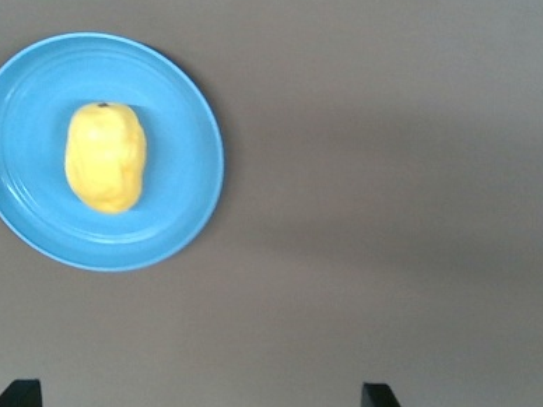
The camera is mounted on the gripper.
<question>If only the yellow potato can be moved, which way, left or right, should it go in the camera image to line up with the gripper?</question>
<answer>right</answer>
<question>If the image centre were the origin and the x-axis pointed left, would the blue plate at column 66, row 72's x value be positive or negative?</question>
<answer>positive</answer>
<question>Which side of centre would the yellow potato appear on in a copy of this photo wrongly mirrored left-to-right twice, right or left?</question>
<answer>left</answer>
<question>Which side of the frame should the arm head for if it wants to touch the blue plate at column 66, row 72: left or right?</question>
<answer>left</answer>
